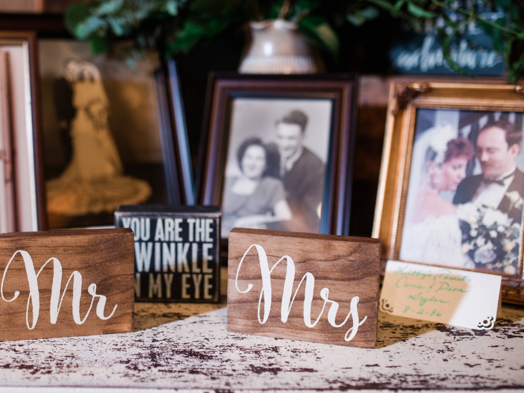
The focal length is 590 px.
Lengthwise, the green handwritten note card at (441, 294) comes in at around 11 cm.
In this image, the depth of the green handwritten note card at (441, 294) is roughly 56 cm.
